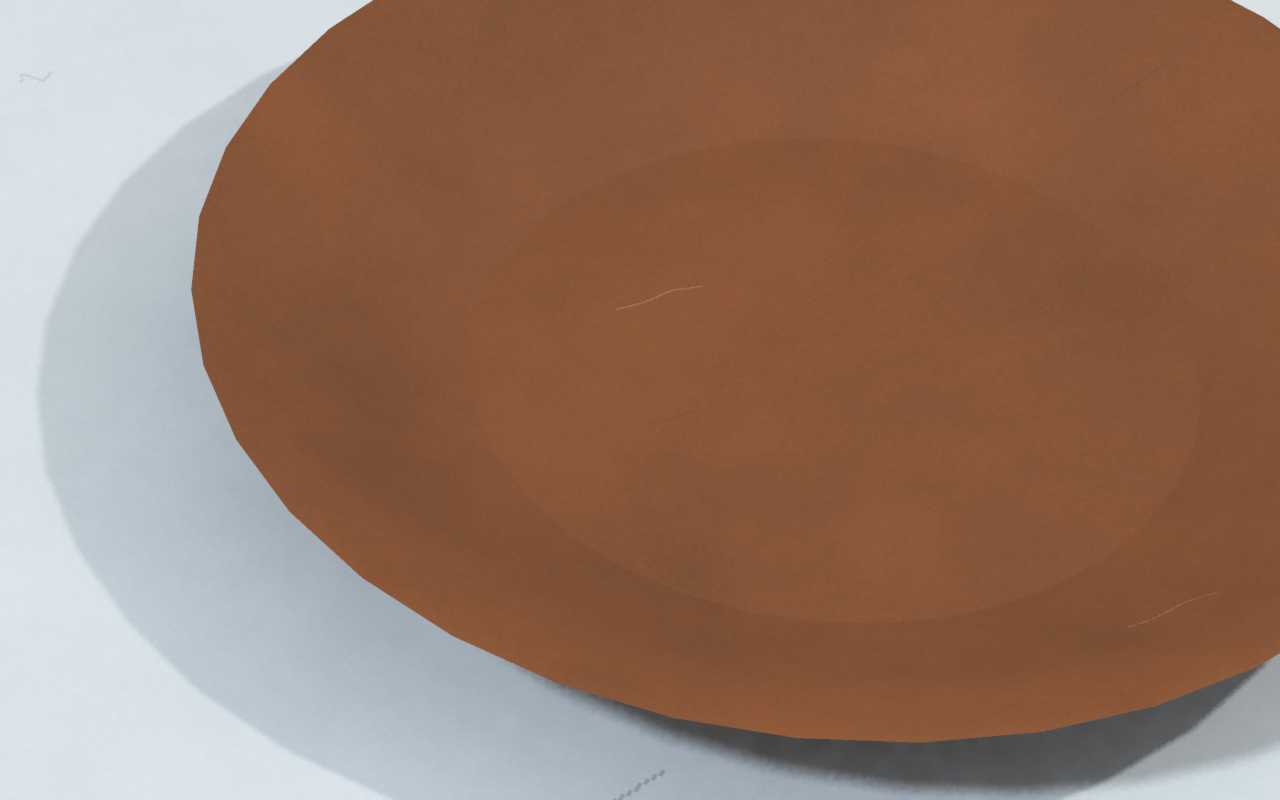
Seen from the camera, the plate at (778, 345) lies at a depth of 0.885 meters.
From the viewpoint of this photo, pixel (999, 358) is 0.886 meters away.
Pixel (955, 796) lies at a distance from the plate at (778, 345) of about 0.102 meters.
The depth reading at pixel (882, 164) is 0.923 meters.
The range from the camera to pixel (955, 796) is 0.815 meters.
